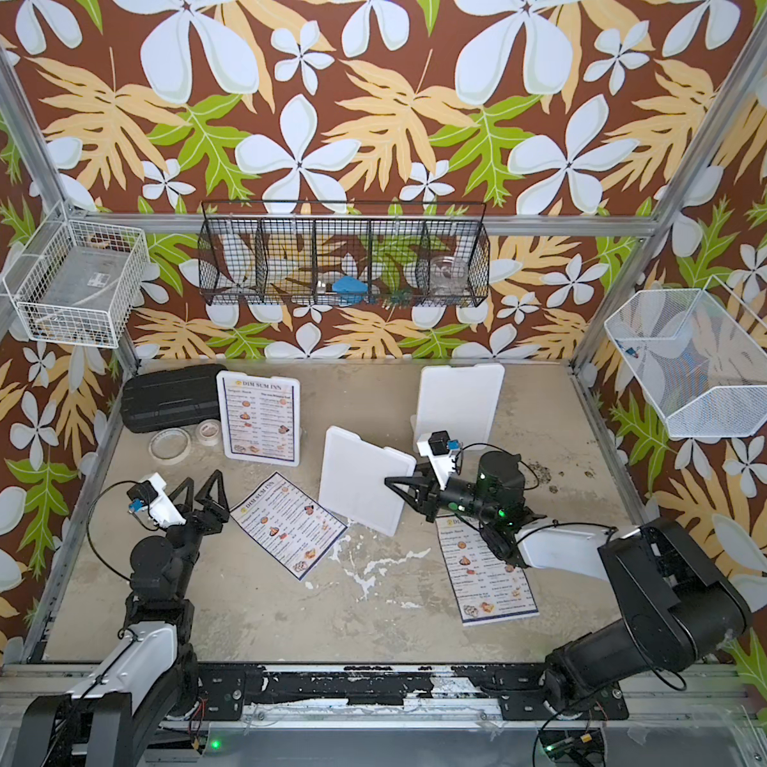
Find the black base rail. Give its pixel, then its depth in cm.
(217, 692), 75.4 cm
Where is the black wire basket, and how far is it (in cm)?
(282, 252), 101.1 cm
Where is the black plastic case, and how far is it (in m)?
(153, 400), 1.068 m
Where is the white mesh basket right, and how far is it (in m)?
(705, 365), 0.841 m
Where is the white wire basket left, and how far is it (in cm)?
(75, 281), 86.4 cm
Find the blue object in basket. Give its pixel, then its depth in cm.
(349, 289), 95.8 cm
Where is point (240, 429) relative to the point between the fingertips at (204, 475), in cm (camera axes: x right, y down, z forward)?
3.1, -7.2, 16.8
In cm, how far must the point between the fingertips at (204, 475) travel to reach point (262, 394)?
20.1
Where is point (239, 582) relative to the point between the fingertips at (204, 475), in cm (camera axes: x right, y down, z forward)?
5.0, 21.0, 5.8
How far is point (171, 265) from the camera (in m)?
1.048
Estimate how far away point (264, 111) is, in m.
0.804
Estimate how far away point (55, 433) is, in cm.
94.3
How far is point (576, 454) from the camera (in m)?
1.058
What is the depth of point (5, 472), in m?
0.796
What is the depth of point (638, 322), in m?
1.041
